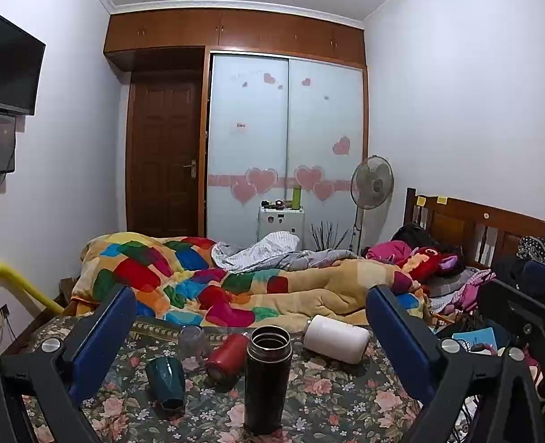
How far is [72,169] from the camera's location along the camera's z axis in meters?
1.698

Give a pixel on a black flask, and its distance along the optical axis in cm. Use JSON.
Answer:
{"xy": [267, 381], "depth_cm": 32.4}

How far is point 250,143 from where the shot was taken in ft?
7.767

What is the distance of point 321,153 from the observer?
8.132 feet

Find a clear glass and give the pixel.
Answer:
(191, 343)

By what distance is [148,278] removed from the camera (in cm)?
90.8

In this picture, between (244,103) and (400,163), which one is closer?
(400,163)

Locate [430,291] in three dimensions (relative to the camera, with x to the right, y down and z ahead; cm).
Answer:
(78.5, 35.0, 116.5)

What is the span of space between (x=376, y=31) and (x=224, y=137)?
5.999 ft

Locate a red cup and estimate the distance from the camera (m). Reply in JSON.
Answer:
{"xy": [226, 356], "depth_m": 0.487}

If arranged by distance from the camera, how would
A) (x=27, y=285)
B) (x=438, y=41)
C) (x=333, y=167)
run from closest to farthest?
(x=27, y=285), (x=438, y=41), (x=333, y=167)

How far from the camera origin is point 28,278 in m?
1.116

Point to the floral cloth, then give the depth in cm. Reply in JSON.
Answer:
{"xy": [318, 426], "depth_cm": 37.7}

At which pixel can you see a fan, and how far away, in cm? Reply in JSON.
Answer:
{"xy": [371, 185], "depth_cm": 204.7}

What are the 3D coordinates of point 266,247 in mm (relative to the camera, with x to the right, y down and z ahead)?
(-26, 126, 1316)

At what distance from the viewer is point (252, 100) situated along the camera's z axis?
228.9cm

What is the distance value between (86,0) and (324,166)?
2.616 m

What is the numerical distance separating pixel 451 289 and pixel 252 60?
2362mm

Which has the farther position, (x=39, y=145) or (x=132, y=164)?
(x=132, y=164)

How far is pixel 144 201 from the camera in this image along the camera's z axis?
2.881 metres

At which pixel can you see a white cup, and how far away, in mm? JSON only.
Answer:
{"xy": [337, 339], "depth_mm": 533}

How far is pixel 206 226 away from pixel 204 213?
130 mm

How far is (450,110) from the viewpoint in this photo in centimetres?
138.6
